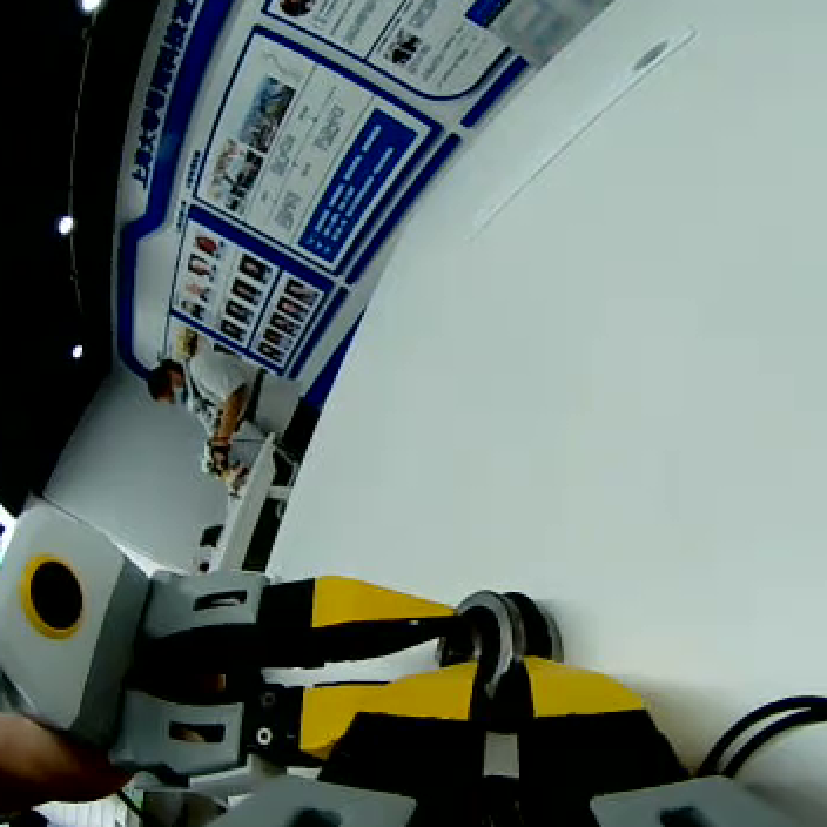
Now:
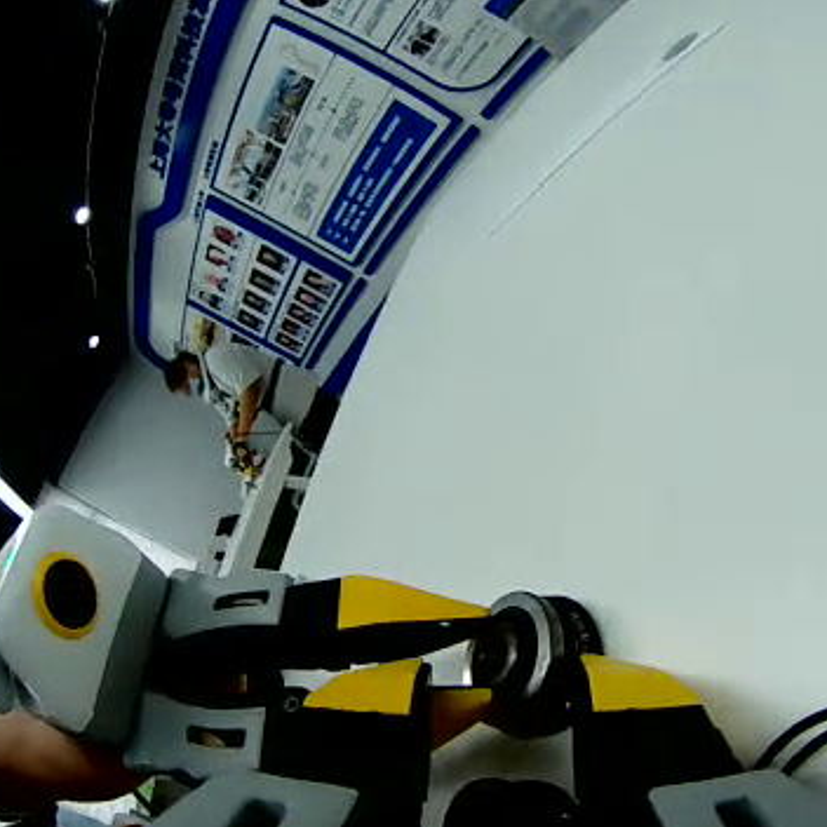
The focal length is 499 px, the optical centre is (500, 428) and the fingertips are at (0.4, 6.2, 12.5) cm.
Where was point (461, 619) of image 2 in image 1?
[430, 617]
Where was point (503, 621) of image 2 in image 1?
[470, 619]
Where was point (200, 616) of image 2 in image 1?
[181, 616]
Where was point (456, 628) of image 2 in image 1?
[426, 626]
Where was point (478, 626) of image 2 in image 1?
[445, 624]
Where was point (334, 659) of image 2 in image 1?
[310, 656]
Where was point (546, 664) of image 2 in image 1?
[509, 661]
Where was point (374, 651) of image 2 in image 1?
[347, 649]
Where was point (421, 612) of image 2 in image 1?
[392, 611]
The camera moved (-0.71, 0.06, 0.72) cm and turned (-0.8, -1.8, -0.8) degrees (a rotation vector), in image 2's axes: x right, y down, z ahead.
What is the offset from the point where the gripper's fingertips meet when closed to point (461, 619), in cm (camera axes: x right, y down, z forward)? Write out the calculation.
Same point in image 1: (430, 617)
Lens distortion: too large to triangulate
Depth by eye ≈ 13.7 cm
Right of the camera ≈ -1.1 cm
Down from the camera ≈ 5.6 cm
From the fingertips = (right, down, depth) - fingertips = (-1.1, 5.6, 13.7) - (0.4, 6.2, 12.5) = (-1.5, -0.6, 1.2) cm
Would the fingertips close on that exact spot? maybe
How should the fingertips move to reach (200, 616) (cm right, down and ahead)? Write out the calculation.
Same point in image 1: (181, 616)
Lens distortion: too large to triangulate
Depth by eye ≈ 14.1 cm
Right of the camera ≈ -10.4 cm
Down from the camera ≈ 6.5 cm
From the fingertips = (right, down, depth) - fingertips = (-10.4, 6.5, 14.1) - (0.4, 6.2, 12.5) = (-10.8, 0.3, 1.6) cm
Would the fingertips close on that exact spot? no
